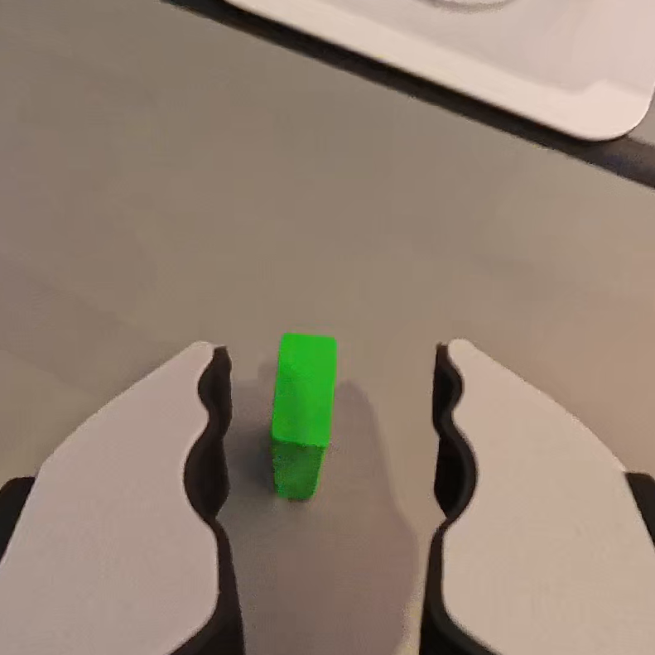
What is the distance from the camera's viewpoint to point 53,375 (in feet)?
0.851

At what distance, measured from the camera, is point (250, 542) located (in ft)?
0.783

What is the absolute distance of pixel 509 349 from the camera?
0.275 metres

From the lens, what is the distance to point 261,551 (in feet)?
0.779

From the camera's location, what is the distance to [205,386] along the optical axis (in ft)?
0.379

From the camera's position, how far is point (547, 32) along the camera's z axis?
336 mm
